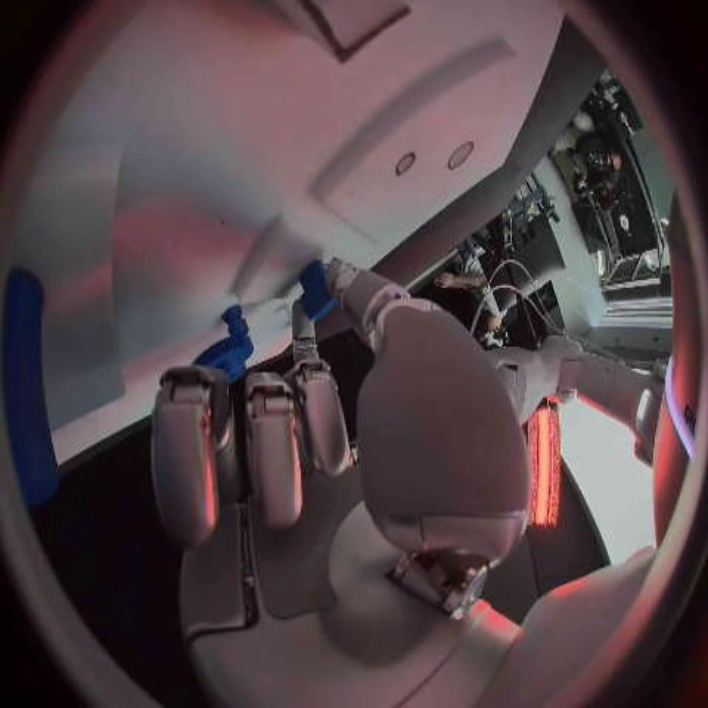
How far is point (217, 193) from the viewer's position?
0.049 m

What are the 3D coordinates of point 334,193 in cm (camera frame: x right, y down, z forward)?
(-0.6, -5.8, 7.9)

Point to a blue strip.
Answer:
(24, 384)

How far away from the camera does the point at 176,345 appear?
0.100 m

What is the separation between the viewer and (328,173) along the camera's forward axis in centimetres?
7.1

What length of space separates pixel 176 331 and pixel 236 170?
0.086 metres

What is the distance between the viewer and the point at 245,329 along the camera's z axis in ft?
0.399

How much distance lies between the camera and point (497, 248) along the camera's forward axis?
58.5 centimetres

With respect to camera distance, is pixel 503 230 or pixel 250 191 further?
pixel 503 230

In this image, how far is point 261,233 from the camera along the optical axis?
0.263ft

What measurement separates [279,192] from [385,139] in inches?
1.86

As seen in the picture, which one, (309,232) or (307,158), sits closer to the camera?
(307,158)

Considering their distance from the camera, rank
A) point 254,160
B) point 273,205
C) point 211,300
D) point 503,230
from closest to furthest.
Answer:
point 254,160 → point 273,205 → point 211,300 → point 503,230

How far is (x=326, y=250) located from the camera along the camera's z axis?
0.125 metres

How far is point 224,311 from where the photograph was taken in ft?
0.375

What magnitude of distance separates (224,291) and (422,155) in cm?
12.3

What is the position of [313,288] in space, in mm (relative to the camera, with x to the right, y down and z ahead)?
(-22, -33, 122)

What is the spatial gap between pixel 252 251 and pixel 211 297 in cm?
3.3
